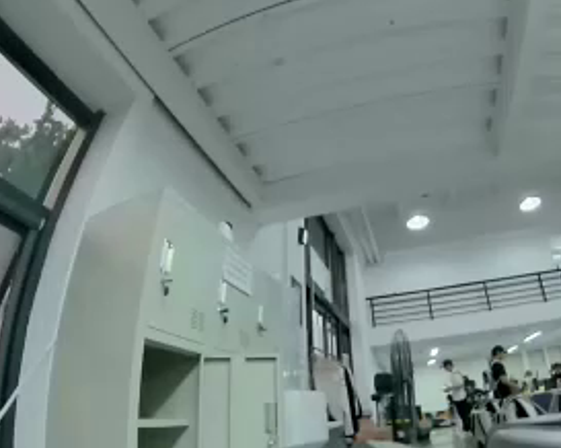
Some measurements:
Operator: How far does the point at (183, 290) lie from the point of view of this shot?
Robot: 0.96 m
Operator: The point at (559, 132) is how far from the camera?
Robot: 1.72 m
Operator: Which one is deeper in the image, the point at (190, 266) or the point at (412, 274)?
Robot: the point at (412, 274)
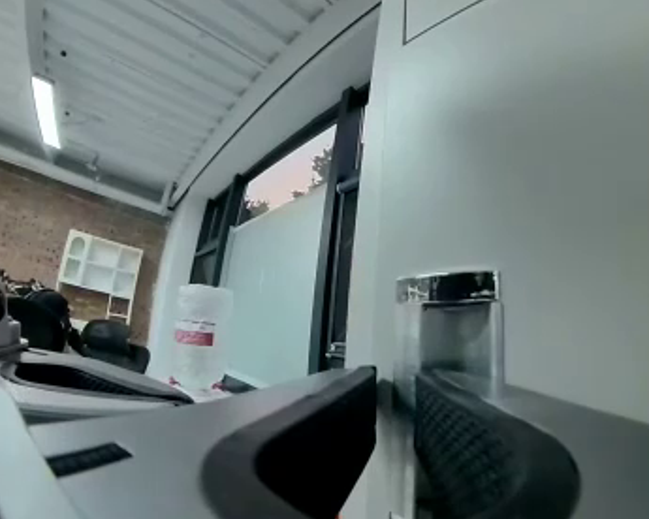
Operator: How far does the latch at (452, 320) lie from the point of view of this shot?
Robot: 0.10 m
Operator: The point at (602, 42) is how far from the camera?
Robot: 0.07 m
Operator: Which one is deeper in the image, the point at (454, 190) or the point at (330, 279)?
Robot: the point at (330, 279)
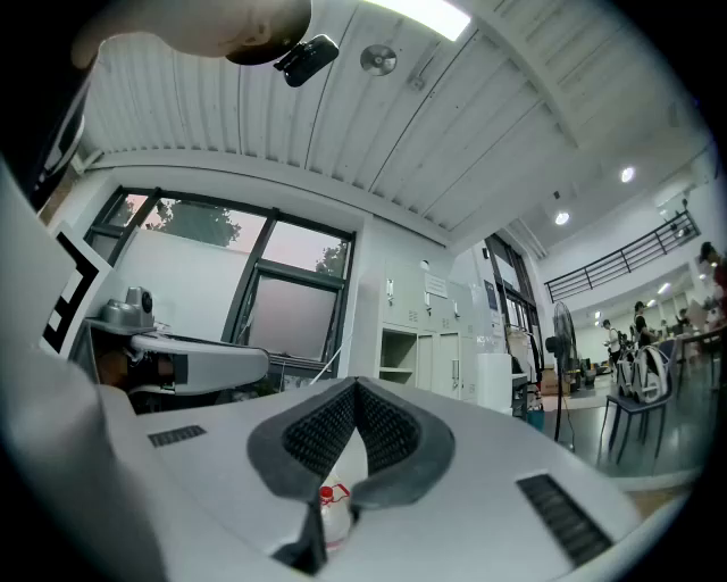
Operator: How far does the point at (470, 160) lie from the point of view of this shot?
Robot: 1.20 m
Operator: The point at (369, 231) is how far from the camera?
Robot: 1.70 m
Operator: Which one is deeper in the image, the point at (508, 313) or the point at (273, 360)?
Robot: the point at (508, 313)
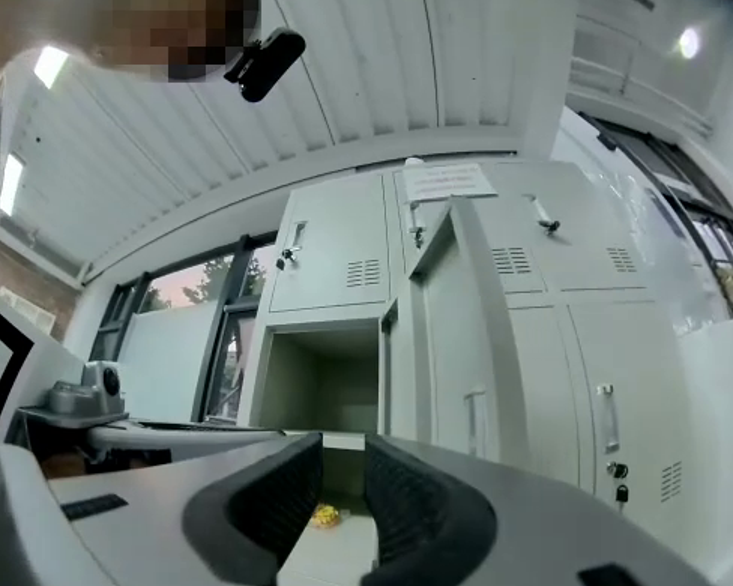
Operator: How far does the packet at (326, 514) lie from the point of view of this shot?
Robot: 0.35 m
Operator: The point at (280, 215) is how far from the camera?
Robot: 1.65 m
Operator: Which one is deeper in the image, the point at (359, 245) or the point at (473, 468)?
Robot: the point at (359, 245)
